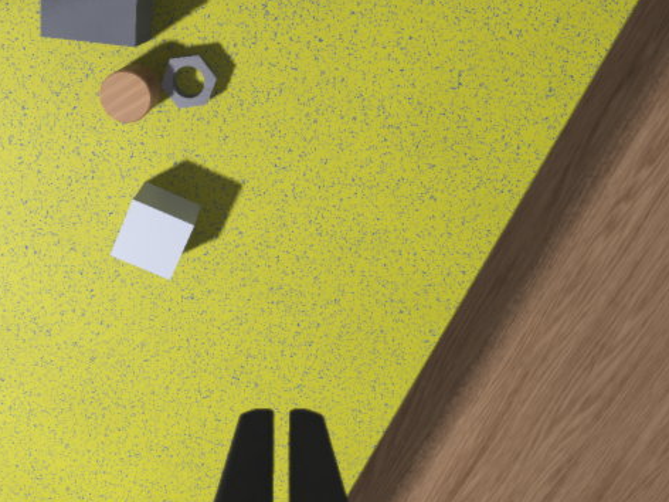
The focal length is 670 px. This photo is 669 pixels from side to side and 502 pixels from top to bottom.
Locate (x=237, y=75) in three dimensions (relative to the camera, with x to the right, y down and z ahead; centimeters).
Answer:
(-5.3, -9.5, 35.7)

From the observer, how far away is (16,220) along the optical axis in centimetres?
37.6

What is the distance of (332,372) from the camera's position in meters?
0.430

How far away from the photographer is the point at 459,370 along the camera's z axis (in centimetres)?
125.4

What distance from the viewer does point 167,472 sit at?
0.450 meters

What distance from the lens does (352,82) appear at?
1.193 feet

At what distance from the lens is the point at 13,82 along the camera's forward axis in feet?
1.140

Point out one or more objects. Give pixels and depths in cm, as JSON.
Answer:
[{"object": "cylinder", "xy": [129, 92], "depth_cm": 32.6}, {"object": "block", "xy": [156, 230], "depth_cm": 34.9}, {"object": "nut", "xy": [177, 92], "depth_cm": 34.6}]

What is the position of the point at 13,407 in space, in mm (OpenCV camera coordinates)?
(-209, 102, 422)

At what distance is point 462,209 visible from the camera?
1.300ft

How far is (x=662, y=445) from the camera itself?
1351 mm
